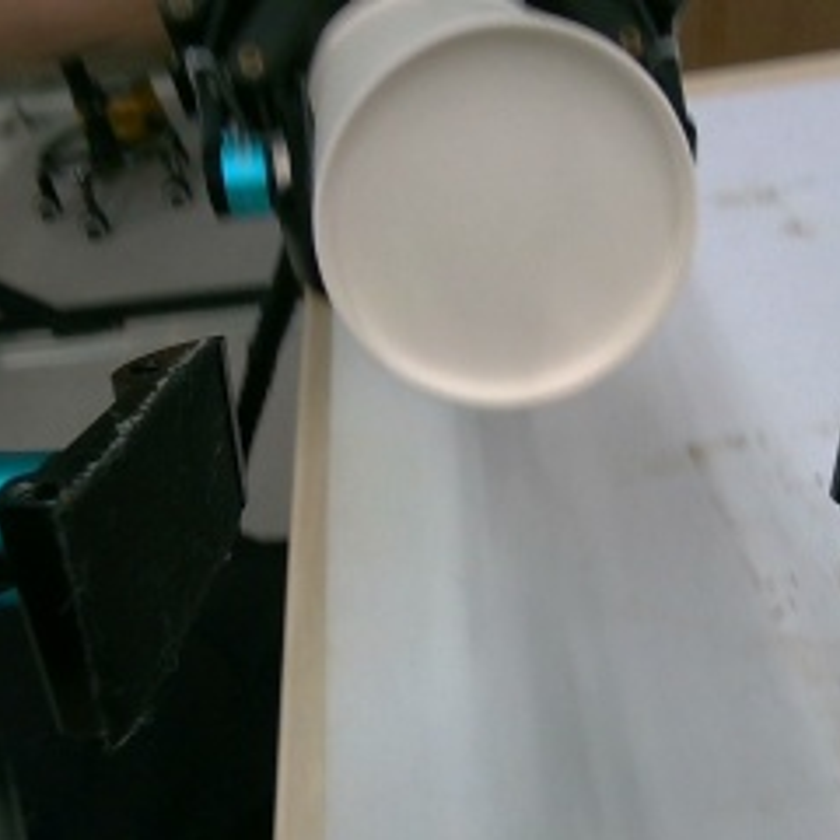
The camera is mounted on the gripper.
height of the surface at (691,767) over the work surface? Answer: 0 cm
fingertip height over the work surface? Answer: 13 cm
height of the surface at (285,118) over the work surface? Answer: 15 cm
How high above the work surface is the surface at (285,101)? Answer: 16 cm
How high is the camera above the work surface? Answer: 22 cm
